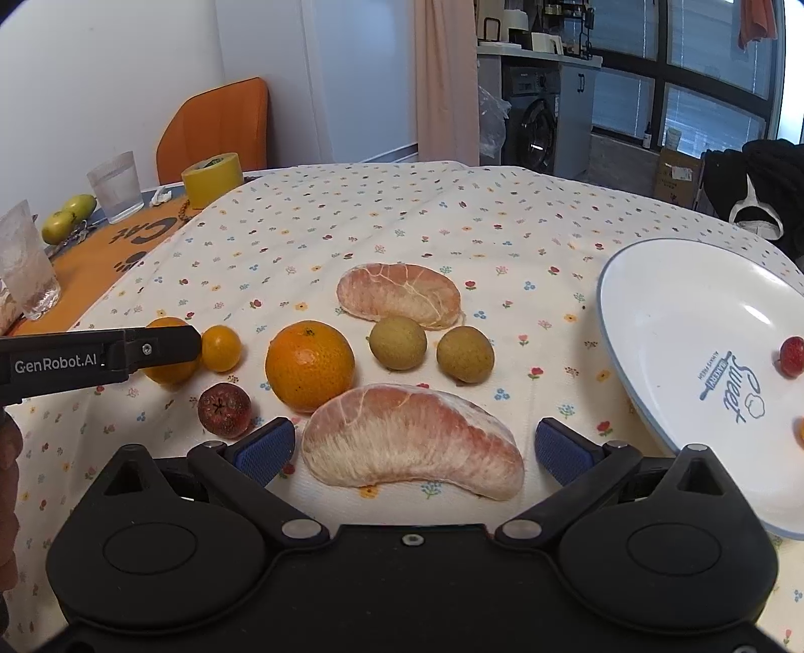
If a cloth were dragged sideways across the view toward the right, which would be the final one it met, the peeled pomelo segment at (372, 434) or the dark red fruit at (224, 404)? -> the peeled pomelo segment
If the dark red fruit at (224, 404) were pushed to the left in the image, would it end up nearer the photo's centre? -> no
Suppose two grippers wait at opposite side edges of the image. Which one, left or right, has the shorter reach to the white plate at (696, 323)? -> right
